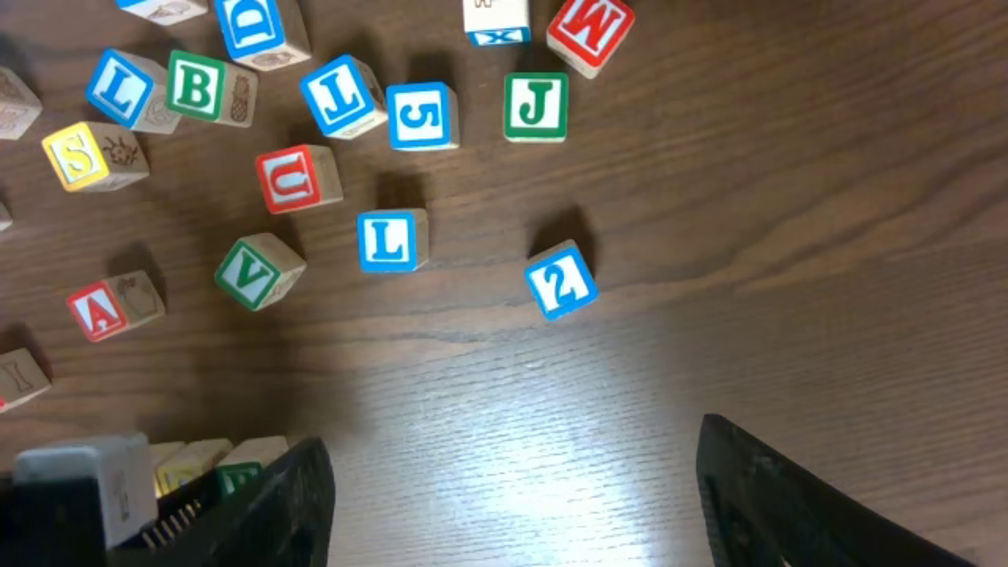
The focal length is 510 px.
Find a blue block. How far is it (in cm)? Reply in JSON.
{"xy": [558, 276], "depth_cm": 25.8}
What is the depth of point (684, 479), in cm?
30.6
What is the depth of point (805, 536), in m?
0.063
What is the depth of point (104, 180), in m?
0.277
